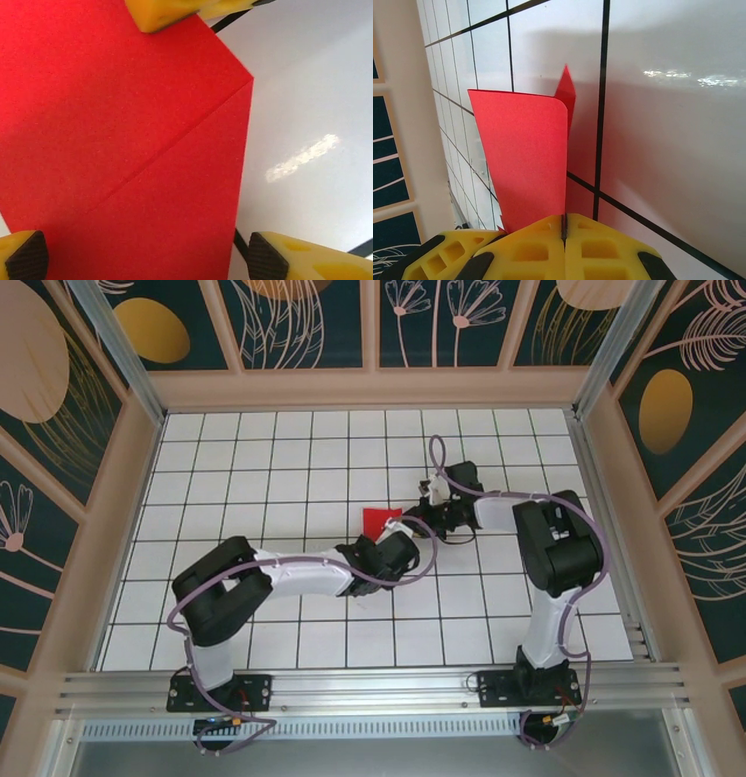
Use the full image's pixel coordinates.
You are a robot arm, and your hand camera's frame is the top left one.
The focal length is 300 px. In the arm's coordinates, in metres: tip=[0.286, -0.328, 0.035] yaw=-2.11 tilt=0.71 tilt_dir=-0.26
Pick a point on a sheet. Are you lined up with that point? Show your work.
Sheet: at (91, 126)
Where the gripper would land if it went straight down: (153, 241)
Gap right in the image ≈ -0.020 m
Gap up in the image ≈ 0.038 m
Image right, in the arm's axes = (cos(yaw), sin(yaw)) = (cos(-2.11), sin(-2.11)) = (-0.513, -0.858)
Image up, in the arm's axes = (-sin(yaw), cos(yaw)) = (0.858, -0.513)
Move = gap right * image right + gap up * image up = -0.020 * (-0.513, -0.858) + 0.038 * (0.858, -0.513) = (0.043, -0.002) m
Target = tip + move = (0.286, -0.328) + (0.043, -0.002) = (0.329, -0.330) m
Length of the move = sqrt(0.043^2 + (-0.002)^2) = 0.043 m
Lined up (within 0.02 m)? 0.043 >= 0.02, so no
